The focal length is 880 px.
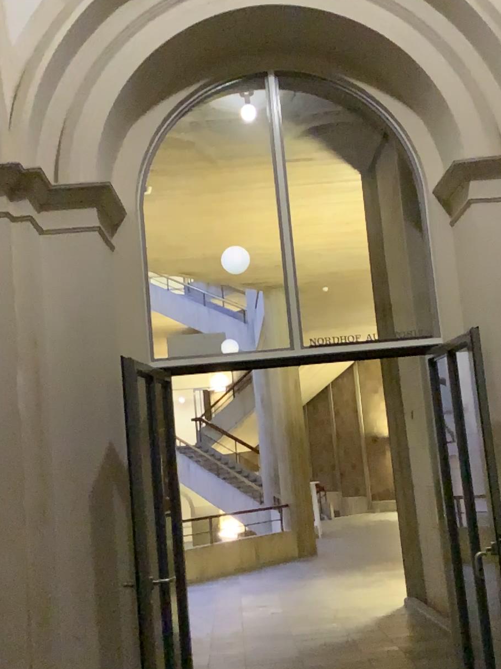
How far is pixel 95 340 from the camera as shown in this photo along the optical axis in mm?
4916

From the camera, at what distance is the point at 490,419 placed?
4.72m

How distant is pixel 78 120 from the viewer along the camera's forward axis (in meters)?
4.76

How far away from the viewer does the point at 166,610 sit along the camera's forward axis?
14.9 feet

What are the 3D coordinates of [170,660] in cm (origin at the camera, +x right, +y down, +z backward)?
(-41, 166, -452)

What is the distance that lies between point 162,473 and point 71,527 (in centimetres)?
56

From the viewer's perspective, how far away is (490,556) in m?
4.48

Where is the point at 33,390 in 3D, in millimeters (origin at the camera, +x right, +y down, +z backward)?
(-1101, 284, -4532)

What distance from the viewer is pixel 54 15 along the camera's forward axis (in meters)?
4.61

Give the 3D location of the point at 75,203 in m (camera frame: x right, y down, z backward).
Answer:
(-0.95, -0.71, -4.85)

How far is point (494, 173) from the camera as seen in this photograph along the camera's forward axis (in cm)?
481

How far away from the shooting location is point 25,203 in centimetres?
461

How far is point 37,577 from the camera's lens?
168 inches

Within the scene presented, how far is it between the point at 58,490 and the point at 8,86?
2.07 m
